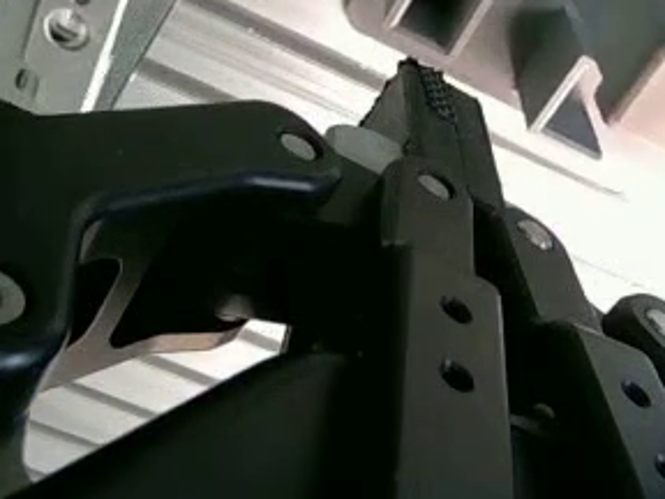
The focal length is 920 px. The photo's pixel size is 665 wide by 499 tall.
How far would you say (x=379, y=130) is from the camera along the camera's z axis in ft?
0.508

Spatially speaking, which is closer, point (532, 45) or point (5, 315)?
point (5, 315)

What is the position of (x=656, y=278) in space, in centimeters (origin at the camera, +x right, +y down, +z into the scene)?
(15.6, 1.4, 43.7)

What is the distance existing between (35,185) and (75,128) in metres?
0.013

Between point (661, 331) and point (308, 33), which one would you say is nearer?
point (661, 331)

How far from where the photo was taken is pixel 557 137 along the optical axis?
0.346 metres

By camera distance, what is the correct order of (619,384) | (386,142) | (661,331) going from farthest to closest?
(386,142) → (661,331) → (619,384)

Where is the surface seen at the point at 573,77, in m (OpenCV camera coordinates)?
(0.089, -0.063, 0.331)

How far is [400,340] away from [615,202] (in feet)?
1.143

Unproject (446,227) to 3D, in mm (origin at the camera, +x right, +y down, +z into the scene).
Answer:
(14, -3, 113)

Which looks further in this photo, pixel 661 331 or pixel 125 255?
pixel 661 331

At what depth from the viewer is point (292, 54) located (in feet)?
1.250

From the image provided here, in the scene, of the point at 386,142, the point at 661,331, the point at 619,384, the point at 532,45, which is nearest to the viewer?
the point at 619,384

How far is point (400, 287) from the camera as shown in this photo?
9.5cm

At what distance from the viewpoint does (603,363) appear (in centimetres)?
9.9

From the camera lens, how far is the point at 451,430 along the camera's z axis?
79mm

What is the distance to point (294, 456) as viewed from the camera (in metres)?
0.079

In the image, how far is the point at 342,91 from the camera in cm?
38.9

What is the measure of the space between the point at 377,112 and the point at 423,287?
71 millimetres

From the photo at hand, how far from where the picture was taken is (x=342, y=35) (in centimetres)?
37.4

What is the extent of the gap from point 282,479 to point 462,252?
4.2 centimetres

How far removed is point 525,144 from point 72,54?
242 millimetres

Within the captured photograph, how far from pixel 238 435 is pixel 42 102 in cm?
15.2
